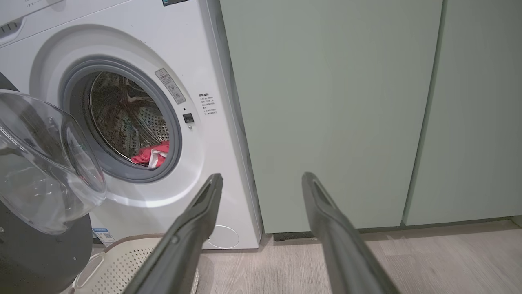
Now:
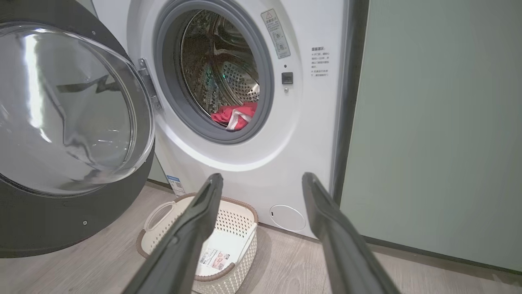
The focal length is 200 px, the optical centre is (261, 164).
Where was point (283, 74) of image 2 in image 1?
[184, 115]
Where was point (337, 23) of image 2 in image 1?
[212, 76]
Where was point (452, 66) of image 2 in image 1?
[295, 96]
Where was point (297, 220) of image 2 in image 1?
[232, 236]
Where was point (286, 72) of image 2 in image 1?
[186, 113]
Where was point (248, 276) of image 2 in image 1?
out of view
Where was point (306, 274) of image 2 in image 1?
[247, 282]
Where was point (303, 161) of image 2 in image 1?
hidden
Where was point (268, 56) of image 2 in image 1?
[168, 102]
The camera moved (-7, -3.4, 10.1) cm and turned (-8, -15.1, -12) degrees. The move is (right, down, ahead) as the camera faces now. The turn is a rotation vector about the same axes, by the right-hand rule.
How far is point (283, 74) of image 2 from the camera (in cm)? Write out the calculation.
Match in image 1: (184, 115)
Lens distortion: small
Corrected for the turn = (184, 115) rotated by (8, 15.1, 12) degrees = (252, 78)
Disparity in x = 252 − 283 = -31 px
Pixels from centre = 252 − 261 = -9 px
Depth = (focal length × move right − pixels from centre × move ahead) ÷ disparity = (200 × (-7) − (-9) × 10.1) ÷ (-31) = (-1400 − (-90.9)) ÷ (-31) = -1309.1 ÷ (-31) = 42.2 cm
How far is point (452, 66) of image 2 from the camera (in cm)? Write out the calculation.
Match in image 1: (295, 96)
Lens distortion: too large to triangulate
Estimated depth ≈ 29.9 cm
